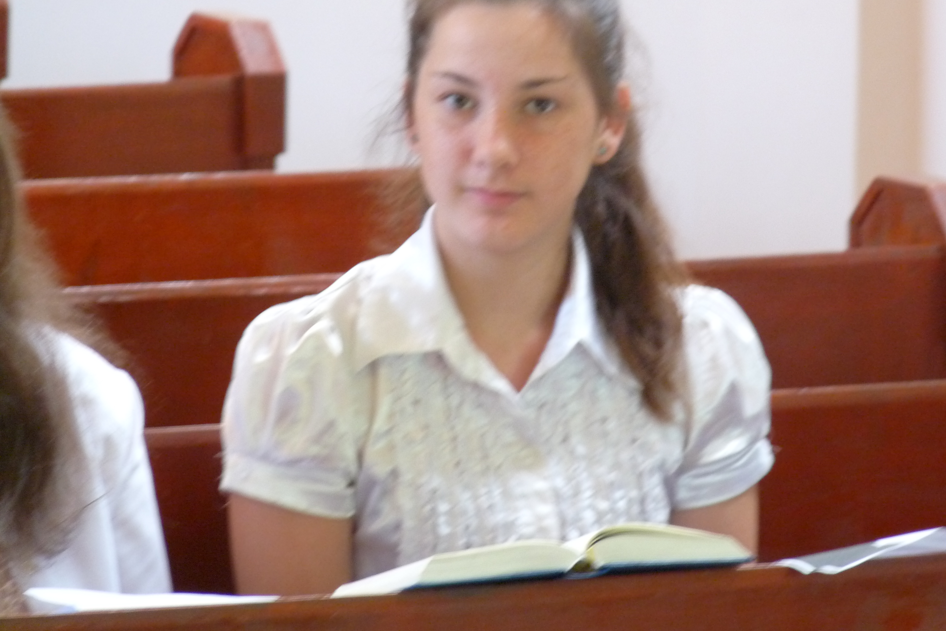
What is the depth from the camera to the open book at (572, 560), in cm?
631.0
